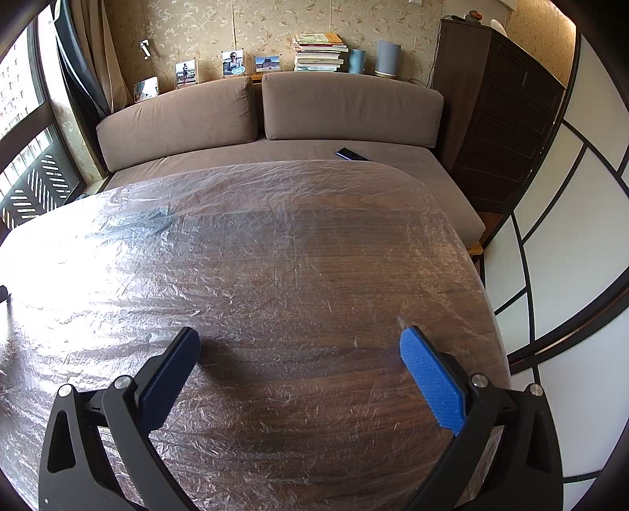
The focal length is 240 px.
Depth to the surface at (x=446, y=318), please.
1) 6.6 inches
2) 4.5 inches

2

How far is the surface at (x=223, y=453) from where the picture was taken?
1) 4.3 inches
2) 3.0 inches

2

Checking: how far is the surface at (x=223, y=453) from the surface at (x=362, y=282)?
1) 4.3 inches
2) 7.9 inches
3) 2.3 inches
4) 1.3 inches

1

Does the surface at (x=332, y=322) or the surface at (x=373, y=127) sit farther from the camera?
1) the surface at (x=373, y=127)
2) the surface at (x=332, y=322)

1

